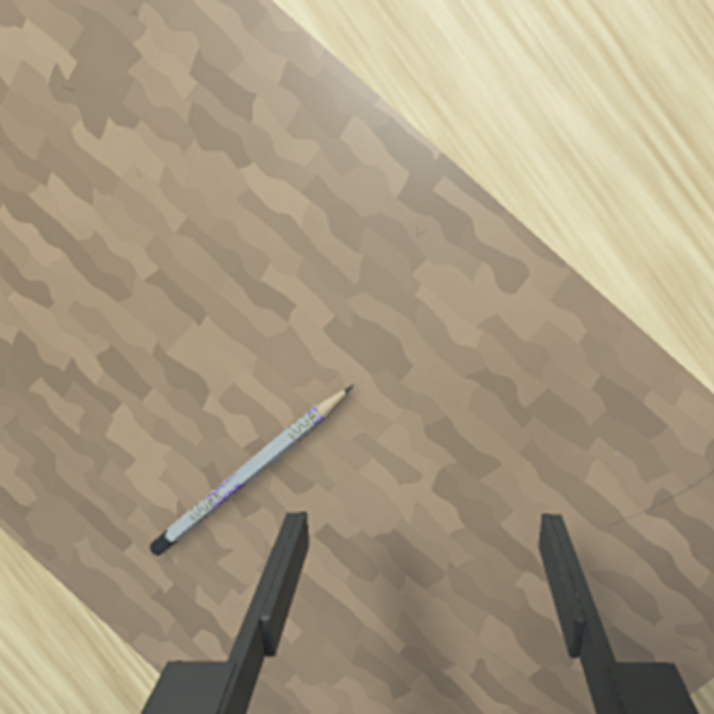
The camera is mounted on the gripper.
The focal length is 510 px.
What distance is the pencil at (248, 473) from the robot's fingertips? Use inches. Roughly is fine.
4 inches
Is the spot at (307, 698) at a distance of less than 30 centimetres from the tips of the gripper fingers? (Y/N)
Y
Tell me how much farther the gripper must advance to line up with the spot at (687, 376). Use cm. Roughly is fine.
5 centimetres
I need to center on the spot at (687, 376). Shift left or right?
right
